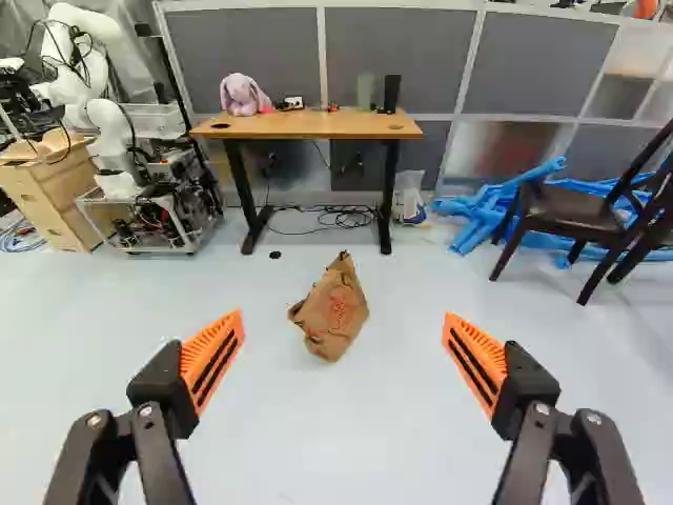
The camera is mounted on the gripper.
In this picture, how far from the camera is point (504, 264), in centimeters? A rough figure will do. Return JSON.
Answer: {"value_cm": 131}
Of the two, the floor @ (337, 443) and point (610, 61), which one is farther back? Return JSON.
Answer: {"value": "point (610, 61)"}
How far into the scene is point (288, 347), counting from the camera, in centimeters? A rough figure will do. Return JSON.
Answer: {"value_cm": 110}
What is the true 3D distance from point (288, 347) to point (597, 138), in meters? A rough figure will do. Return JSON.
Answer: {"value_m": 2.59}
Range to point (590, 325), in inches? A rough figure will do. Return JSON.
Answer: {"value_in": 47}
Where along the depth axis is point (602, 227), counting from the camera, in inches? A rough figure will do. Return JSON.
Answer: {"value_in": 44}
